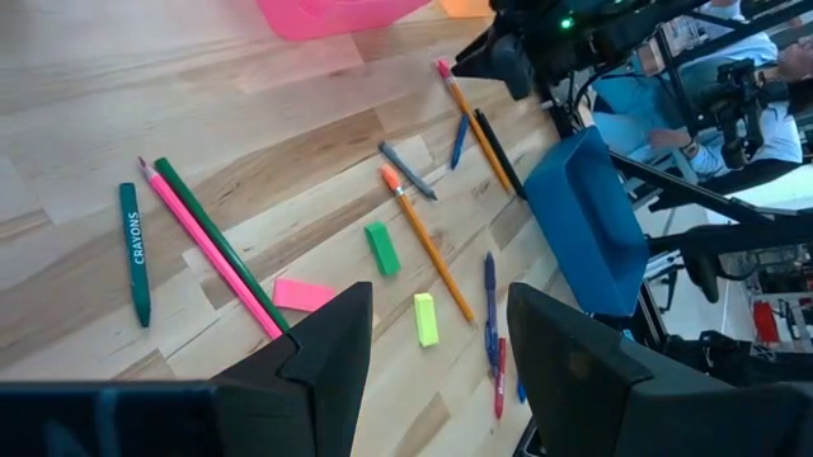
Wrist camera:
Question: Would you say the green pencil at (165, 169) is left or right of the gripper?
Answer: left

Question: Suppose you drive the end effector forward by 0.37m. Would you still come up short of the green eraser at (379, 240)?
Answer: No

Question: fingertips to the teal crayon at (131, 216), forward component along the tool axis only (m)?
Answer: 0.141

